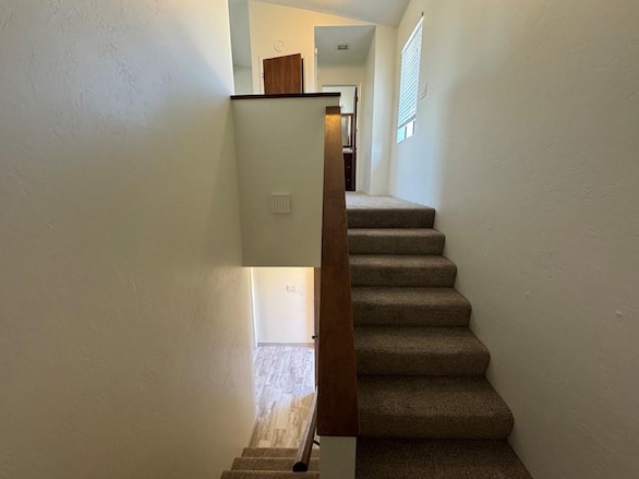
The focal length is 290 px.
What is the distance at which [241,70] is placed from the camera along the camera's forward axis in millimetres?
5558

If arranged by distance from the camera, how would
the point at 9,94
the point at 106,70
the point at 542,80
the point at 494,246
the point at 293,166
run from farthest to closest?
the point at 293,166
the point at 494,246
the point at 542,80
the point at 106,70
the point at 9,94

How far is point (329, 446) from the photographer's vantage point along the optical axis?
820 millimetres

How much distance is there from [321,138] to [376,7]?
2522mm

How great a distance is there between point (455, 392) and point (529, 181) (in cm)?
114

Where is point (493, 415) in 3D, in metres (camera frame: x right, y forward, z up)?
(0.86, 1.42, -0.87)

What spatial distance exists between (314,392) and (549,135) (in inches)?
153

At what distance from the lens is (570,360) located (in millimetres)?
1072

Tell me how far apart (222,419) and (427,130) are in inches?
117

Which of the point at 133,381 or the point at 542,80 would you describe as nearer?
the point at 133,381

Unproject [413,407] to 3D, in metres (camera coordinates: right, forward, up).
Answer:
(0.48, 1.47, -0.86)

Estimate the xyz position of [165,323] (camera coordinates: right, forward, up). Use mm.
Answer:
(-660, 1227, -361)

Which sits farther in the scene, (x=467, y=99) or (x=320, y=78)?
(x=320, y=78)

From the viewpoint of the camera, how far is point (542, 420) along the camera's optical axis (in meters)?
1.21

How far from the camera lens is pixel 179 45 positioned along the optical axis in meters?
1.40

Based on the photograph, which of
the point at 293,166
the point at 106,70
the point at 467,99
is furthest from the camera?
the point at 293,166

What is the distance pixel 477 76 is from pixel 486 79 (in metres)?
0.15

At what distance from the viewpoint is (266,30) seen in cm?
416

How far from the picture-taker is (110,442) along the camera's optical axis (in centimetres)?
87

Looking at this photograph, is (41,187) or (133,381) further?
(133,381)

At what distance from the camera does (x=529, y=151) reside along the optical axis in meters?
1.32

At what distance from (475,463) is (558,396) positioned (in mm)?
538

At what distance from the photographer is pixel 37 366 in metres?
0.64
